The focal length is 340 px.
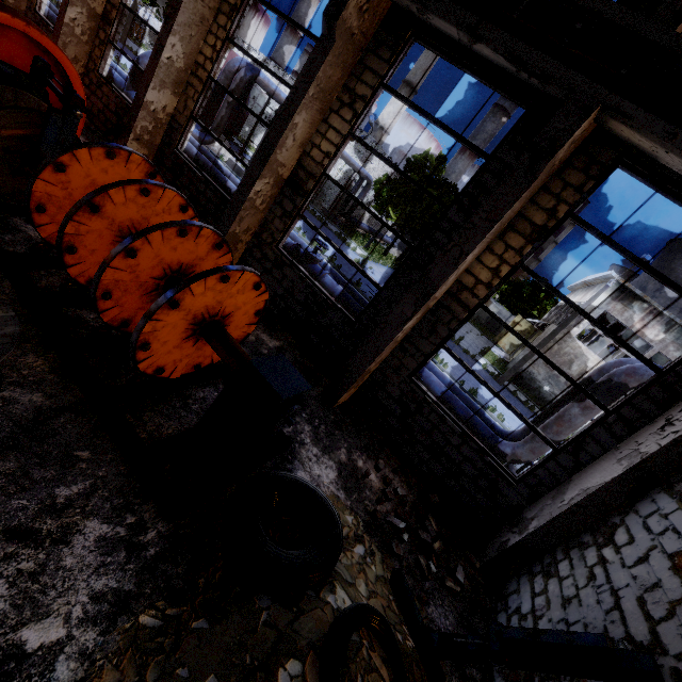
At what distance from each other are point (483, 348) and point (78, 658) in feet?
103

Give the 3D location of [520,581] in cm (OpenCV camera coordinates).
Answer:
(297, 397, 564)

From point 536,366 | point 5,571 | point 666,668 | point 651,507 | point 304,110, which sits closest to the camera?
point 5,571

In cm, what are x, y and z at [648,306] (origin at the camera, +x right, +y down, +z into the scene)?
(2058, -232, 2283)

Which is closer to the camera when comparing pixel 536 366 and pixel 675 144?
pixel 675 144

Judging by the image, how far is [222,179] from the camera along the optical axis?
1305cm

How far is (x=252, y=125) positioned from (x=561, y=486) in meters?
42.2

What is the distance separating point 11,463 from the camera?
10.3ft

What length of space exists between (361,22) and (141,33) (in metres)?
59.3

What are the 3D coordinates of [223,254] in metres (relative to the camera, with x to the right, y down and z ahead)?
(-1.76, -1.30, 5.11)

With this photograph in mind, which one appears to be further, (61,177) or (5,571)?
(61,177)

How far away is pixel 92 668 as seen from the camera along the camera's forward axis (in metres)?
2.51

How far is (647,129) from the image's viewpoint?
450 cm

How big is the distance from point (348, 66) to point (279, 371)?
22.3 ft

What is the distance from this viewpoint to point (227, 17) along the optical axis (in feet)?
27.7

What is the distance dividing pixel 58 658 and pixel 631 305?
1200 inches

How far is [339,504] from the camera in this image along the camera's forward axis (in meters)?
5.25

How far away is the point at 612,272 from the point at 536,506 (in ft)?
78.1

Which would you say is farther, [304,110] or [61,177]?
[304,110]

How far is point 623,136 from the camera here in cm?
492

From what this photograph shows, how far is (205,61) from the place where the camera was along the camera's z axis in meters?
8.85

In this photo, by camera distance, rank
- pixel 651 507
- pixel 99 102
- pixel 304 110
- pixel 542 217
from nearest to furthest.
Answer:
pixel 651 507, pixel 542 217, pixel 304 110, pixel 99 102

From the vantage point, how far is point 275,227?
836 cm
